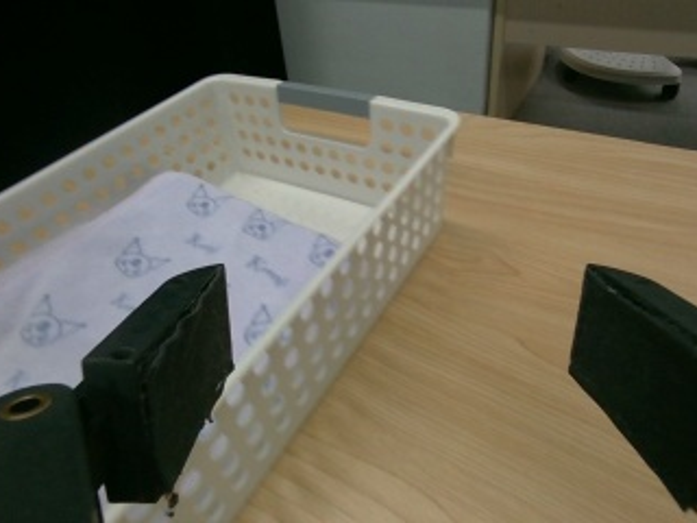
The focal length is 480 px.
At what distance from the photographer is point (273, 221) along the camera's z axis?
0.300 meters

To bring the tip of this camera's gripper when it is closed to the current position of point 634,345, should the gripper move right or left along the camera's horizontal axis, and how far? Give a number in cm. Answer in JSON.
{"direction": "right", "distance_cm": 3.5}

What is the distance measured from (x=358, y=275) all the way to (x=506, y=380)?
0.094 metres

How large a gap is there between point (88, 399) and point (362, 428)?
0.182 m

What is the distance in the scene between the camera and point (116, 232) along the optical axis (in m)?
0.300

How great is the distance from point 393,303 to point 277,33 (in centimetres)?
122.9

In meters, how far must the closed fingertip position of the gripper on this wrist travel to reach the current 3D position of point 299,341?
0.096

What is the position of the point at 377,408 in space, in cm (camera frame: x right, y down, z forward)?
(1.5, 7.3, 23.6)

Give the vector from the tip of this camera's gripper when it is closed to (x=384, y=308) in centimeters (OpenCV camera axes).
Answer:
(0.9, 2.1, 16.6)

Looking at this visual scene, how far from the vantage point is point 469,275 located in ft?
0.970

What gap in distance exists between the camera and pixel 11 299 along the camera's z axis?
264 mm

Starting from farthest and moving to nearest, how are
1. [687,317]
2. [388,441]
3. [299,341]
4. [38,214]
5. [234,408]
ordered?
[38,214], [388,441], [299,341], [234,408], [687,317]

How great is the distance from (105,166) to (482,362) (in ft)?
0.876

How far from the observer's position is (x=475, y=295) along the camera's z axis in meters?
0.283

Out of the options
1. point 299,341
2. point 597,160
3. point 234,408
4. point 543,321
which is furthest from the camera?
point 597,160

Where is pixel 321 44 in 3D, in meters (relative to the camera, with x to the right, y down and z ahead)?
(-0.083, -0.671, 1.463)

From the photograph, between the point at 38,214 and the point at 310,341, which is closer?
the point at 310,341

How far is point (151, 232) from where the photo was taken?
30.3 centimetres

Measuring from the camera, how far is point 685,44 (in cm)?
106.5

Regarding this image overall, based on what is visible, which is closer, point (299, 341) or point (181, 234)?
point (299, 341)

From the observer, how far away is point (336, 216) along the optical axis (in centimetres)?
35.1

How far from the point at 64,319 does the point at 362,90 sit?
4.599ft

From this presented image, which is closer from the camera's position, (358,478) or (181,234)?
(358,478)

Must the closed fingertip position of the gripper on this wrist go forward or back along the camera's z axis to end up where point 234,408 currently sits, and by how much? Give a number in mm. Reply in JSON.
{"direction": "forward", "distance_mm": 61}

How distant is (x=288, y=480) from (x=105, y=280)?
15.6cm

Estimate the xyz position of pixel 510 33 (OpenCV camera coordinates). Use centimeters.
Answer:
(43.4, -60.9, 124.8)

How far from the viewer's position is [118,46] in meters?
0.966
